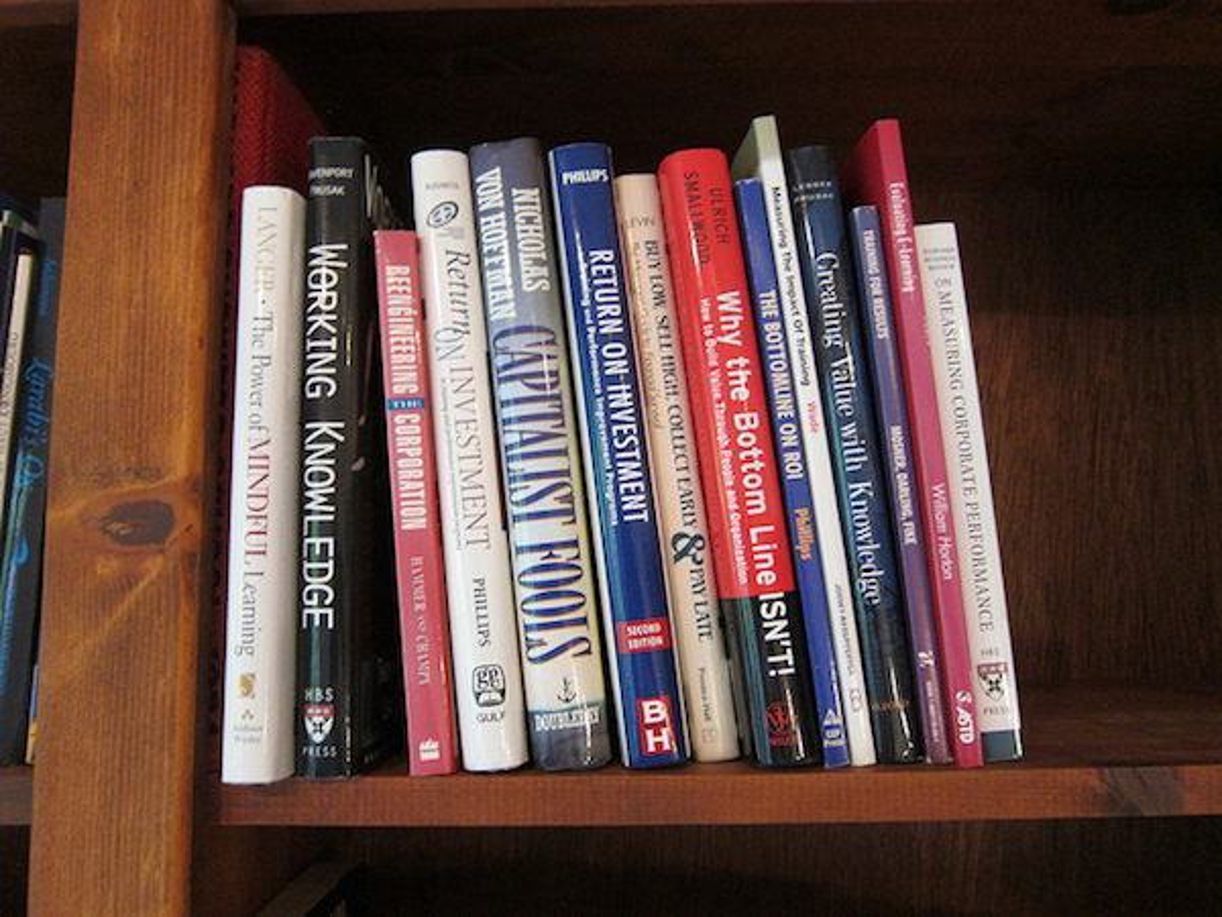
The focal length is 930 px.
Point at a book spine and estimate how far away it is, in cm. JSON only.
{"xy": [347, 479], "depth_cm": 34.8}
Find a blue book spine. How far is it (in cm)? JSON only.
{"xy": [538, 461], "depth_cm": 34.6}
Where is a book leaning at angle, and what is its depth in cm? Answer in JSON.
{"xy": [811, 426], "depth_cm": 35.3}
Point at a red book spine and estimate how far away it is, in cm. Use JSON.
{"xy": [925, 424], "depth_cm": 35.2}
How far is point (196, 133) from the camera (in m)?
0.352
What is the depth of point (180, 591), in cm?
33.2
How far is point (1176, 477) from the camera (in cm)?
52.6
